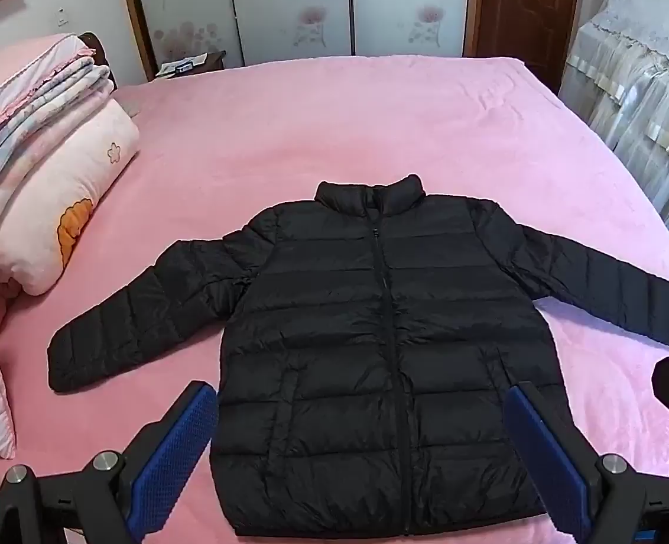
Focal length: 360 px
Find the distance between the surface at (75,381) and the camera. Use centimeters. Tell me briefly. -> The distance between the lens and the surface at (75,381) is 52.7 centimeters.
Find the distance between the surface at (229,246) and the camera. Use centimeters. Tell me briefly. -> Looking through the camera, the surface at (229,246) is about 67.8 centimeters away.
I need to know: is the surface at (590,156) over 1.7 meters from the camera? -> Nope.
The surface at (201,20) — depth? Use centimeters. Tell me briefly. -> From where the picture was taken, the surface at (201,20) is about 178.4 centimeters away.
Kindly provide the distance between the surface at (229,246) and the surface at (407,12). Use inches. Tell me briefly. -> As the crow flies, the surface at (229,246) to the surface at (407,12) is 79.8 inches.
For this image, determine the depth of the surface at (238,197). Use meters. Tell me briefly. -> The distance from the camera to the surface at (238,197) is 0.836 meters.
